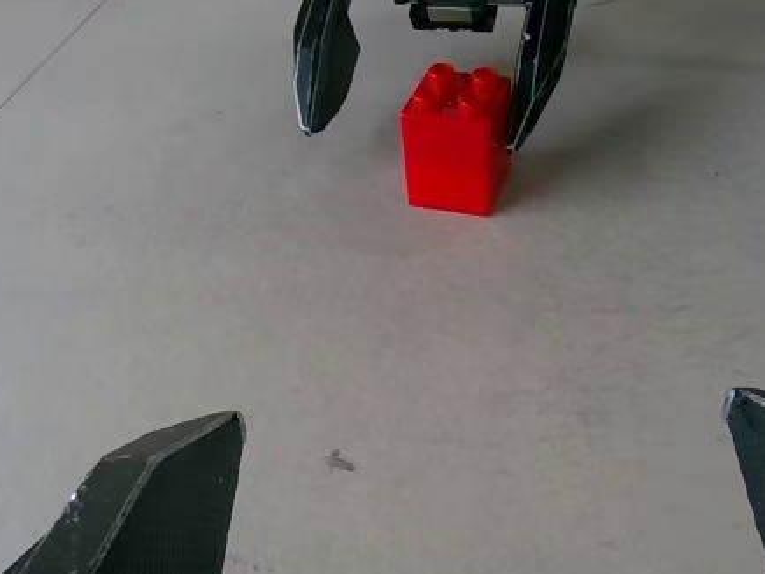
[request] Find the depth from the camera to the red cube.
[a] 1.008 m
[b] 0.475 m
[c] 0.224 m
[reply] c
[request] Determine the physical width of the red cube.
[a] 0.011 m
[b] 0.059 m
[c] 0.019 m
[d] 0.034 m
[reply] d
